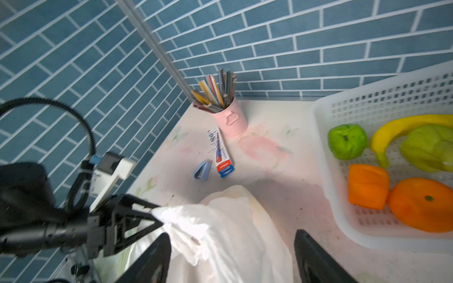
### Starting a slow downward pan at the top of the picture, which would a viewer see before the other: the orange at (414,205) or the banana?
the banana

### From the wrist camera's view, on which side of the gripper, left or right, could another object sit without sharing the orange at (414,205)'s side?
left

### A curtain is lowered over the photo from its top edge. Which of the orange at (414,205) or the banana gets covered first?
the banana

